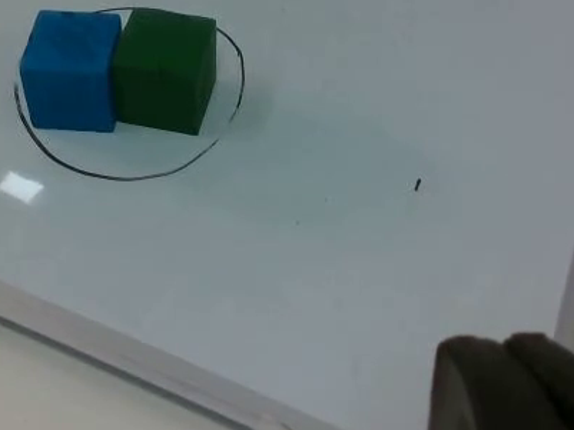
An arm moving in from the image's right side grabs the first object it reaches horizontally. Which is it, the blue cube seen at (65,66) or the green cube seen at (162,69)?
The green cube
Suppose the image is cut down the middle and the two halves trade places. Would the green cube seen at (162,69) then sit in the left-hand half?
No
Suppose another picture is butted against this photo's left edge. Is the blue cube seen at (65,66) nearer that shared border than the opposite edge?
Yes
